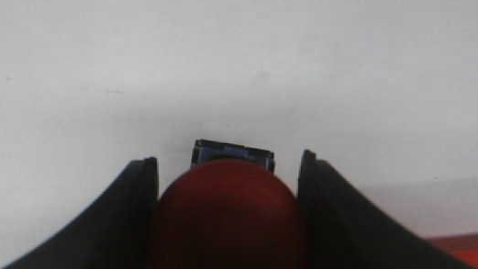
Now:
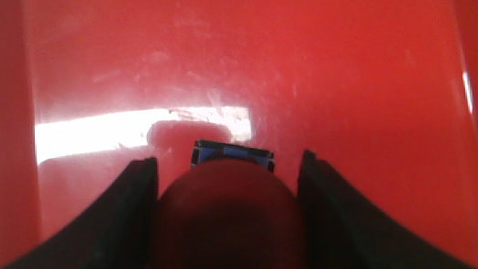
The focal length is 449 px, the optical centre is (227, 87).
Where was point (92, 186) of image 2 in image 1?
out of view
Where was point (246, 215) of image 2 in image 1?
moved
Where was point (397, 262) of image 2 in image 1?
on the gripper
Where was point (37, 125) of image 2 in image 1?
out of view
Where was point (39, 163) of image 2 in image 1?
out of view
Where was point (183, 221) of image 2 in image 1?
moved
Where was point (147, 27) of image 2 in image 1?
out of view
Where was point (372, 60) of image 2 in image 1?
out of view
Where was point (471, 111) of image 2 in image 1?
out of view
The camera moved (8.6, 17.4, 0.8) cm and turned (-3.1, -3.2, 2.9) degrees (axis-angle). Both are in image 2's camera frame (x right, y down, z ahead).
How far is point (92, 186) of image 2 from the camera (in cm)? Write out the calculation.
Same point in image 1: out of view, so can't triangulate
Depth by eye ~ 21.2 cm
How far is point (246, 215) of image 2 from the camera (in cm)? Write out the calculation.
Same point in image 1: it moved, so can't triangulate
Depth by eye ~ 10.1 cm
